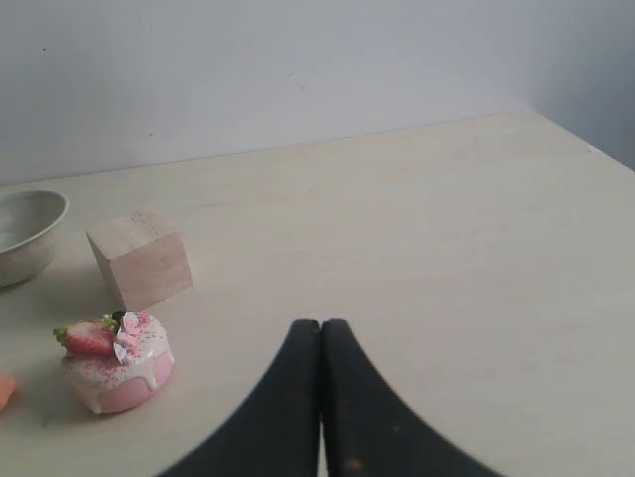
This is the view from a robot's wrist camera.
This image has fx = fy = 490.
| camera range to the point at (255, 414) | 7.6 centimetres. |
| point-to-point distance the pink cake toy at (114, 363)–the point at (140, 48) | 41.9 centimetres. |
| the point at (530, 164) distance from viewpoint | 57.7 centimetres. |
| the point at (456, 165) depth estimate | 59.4 centimetres. |
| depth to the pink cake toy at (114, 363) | 31.1 centimetres. |
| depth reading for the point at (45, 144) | 64.4 centimetres. |
